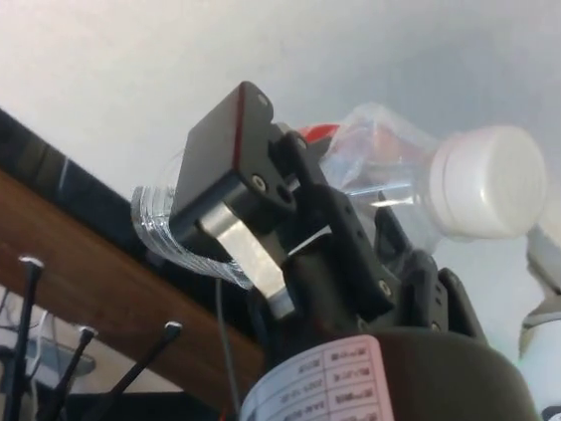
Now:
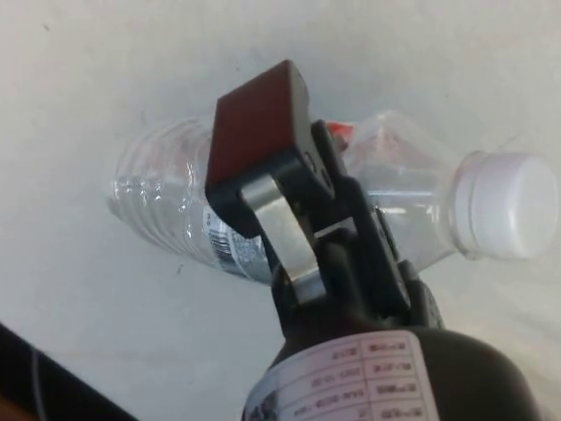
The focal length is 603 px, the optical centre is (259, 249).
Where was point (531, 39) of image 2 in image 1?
out of view
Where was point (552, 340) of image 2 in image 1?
out of view
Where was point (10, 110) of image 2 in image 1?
[165, 52]
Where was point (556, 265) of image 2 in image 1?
out of view
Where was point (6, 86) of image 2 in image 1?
[158, 28]
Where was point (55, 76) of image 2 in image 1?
[197, 14]
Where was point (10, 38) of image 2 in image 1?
out of view
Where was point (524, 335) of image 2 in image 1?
out of view
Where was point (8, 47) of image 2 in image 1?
out of view
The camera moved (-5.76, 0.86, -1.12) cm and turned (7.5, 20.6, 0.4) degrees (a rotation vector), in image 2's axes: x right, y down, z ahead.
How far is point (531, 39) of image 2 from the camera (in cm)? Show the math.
Same point in image 1: out of view, so can't triangulate
Depth ~ 37.7 cm
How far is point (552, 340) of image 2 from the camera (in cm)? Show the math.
Same point in image 1: out of view, so can't triangulate
Depth ~ 61.2 cm
